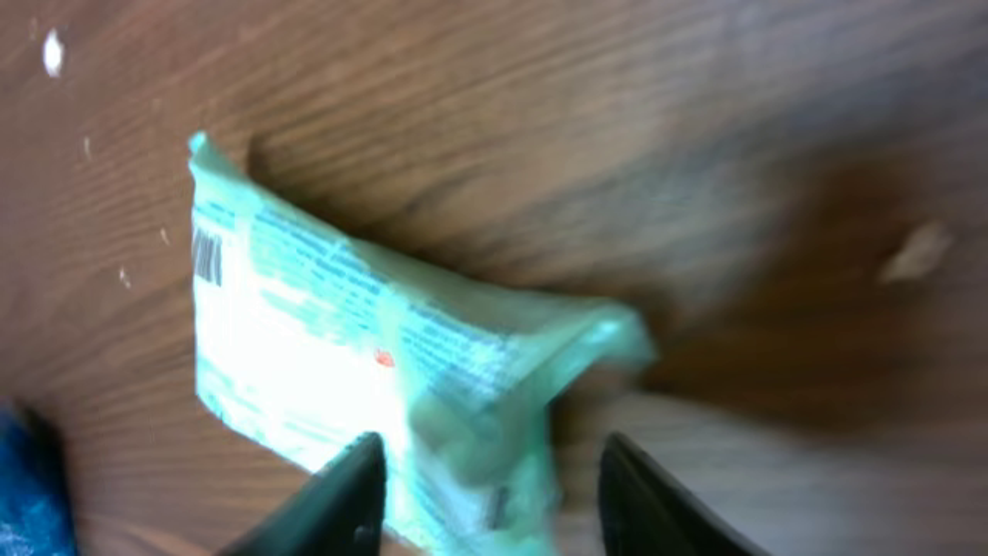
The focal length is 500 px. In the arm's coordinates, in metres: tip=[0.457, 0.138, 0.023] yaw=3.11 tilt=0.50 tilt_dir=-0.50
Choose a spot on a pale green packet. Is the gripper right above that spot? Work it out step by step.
Pale green packet: at (355, 342)
Where the gripper would land: (505, 440)
Error right in the picture: about -0.035 m
Error up in the picture: about 0.017 m
Picture right, in the arm's axes = (cos(yaw), sin(yaw)) = (cos(3.11), sin(3.11)) = (-1.000, 0.032)
Picture up, in the arm's axes = (-sin(yaw), cos(yaw)) = (-0.032, -1.000)
Move = error right * picture right + error up * picture up = -0.035 * (-1.000, 0.032) + 0.017 * (-0.032, -1.000) = (0.034, -0.018) m
Goal = tip + move = (0.457, 0.138) + (0.034, -0.018) = (0.491, 0.120) m
Length of the move = sqrt(0.034^2 + (-0.018)^2) = 0.038 m
Lined up (within 0.02 m)? 0.038 >= 0.02, so no
